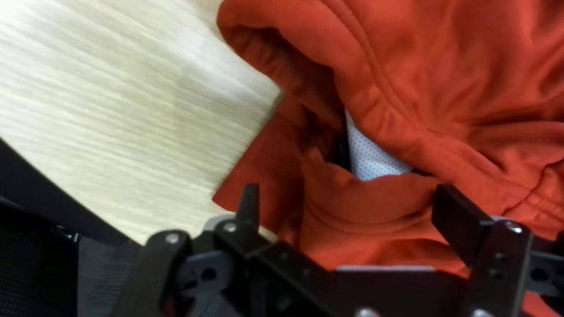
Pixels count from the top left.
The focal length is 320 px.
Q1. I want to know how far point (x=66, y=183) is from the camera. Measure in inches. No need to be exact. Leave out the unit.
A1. 6

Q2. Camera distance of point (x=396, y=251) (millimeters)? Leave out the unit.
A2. 173

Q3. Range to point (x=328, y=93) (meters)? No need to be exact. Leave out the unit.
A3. 0.17

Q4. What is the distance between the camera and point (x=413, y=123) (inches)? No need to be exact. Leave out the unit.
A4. 7

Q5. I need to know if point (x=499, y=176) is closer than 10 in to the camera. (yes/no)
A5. yes

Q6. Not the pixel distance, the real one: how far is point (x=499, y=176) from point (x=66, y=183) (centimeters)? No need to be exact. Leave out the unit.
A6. 23

